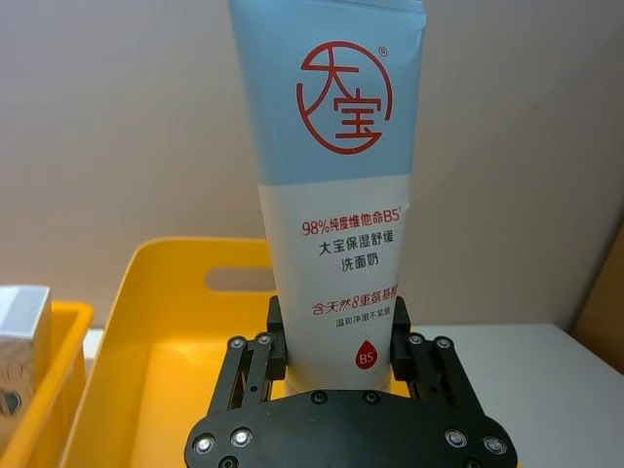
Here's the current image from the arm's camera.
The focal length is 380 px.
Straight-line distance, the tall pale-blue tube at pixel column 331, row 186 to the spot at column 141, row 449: 27.7 centimeters.
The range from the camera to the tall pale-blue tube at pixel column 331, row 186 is 13.8 centimeters.
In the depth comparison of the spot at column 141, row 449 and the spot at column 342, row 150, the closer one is the spot at column 342, row 150.
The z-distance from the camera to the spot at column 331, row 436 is 10.9 centimeters.
